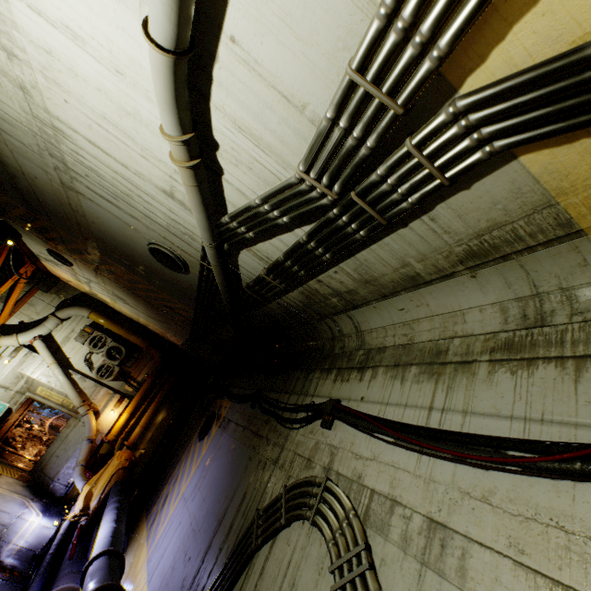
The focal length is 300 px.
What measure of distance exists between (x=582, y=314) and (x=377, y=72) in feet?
7.12

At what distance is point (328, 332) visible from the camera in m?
5.10

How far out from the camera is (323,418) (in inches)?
155

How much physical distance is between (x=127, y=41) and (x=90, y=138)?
5.62 feet

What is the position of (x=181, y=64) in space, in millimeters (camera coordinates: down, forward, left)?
(-1604, 2049, 791)

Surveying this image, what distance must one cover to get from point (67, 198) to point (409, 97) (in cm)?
610

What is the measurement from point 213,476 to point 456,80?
7.12 metres

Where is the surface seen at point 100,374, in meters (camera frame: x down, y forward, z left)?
(3.47, 12.97, 8.57)

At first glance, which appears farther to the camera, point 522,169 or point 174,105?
point 174,105

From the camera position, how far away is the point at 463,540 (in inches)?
76.9

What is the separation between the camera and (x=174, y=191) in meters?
3.72

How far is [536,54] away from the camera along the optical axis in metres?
1.42

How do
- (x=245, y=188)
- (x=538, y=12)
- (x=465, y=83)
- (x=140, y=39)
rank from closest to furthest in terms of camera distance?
(x=538, y=12) → (x=465, y=83) → (x=140, y=39) → (x=245, y=188)

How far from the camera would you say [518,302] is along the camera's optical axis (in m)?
2.53

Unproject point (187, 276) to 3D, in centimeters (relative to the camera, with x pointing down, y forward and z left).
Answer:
(-39, 607, 221)

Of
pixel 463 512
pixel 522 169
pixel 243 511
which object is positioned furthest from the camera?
pixel 243 511

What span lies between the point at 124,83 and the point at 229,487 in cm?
588

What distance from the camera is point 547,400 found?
2.02 m

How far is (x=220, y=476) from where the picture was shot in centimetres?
582

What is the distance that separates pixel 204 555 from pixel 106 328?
12391 millimetres

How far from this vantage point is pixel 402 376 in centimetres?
328

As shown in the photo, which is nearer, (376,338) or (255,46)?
(255,46)
